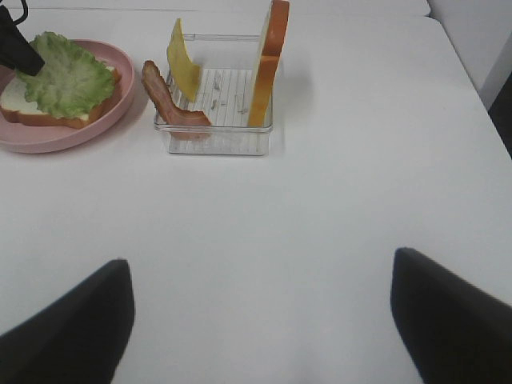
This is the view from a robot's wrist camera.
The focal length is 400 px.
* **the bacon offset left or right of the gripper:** left: 8.3 centimetres
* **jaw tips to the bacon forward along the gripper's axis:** 35.5 centimetres
